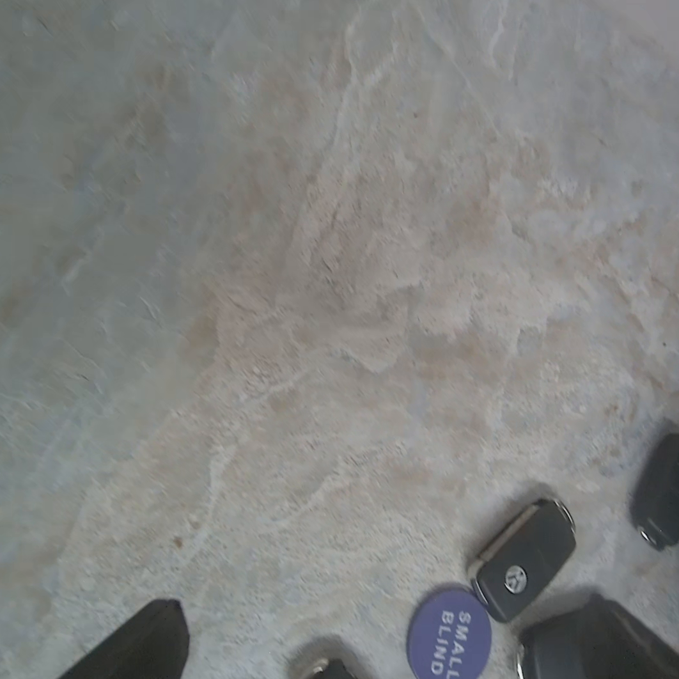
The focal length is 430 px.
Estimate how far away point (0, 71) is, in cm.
18.3
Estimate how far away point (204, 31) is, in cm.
21.4
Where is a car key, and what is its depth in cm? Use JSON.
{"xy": [522, 559], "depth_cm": 22.3}
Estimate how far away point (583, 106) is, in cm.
29.8
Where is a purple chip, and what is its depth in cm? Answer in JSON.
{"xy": [449, 626], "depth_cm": 21.8}
